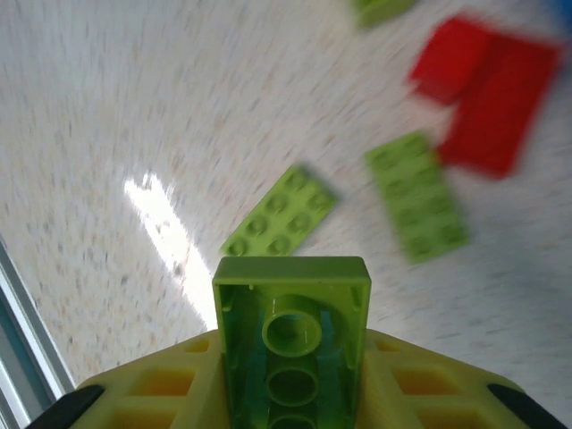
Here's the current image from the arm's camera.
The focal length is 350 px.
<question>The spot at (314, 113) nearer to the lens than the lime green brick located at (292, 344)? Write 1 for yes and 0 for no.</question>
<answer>0</answer>
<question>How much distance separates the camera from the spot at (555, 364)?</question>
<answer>17.7 cm</answer>
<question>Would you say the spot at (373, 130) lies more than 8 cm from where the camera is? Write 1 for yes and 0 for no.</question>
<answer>1</answer>
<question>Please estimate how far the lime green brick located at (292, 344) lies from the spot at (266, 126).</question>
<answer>14.6 cm</answer>
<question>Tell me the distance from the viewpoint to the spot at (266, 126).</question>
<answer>19.9 cm</answer>
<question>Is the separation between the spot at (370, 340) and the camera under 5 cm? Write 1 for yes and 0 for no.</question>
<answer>0</answer>
